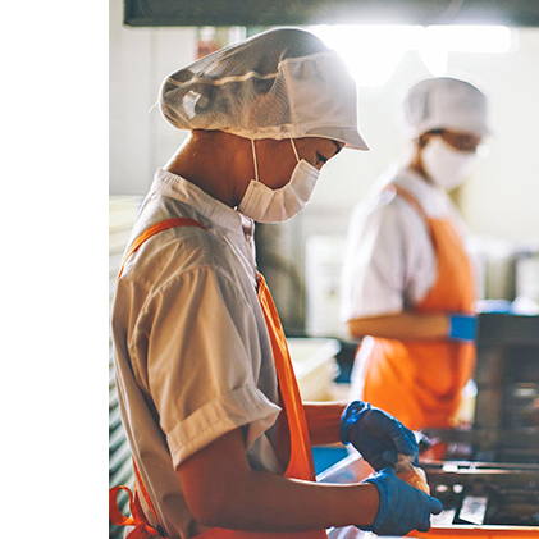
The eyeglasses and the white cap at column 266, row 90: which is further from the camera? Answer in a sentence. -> The farther one is the eyeglasses.
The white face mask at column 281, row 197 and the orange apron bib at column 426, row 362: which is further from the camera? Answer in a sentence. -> The farther one is the orange apron bib.
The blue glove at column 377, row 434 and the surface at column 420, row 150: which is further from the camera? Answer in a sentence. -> The farther one is the surface at column 420, row 150.
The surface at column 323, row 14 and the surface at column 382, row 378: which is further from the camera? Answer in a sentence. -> The farther one is the surface at column 382, row 378.
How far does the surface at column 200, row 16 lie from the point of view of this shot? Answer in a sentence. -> The surface at column 200, row 16 sits about 1.97 meters away.
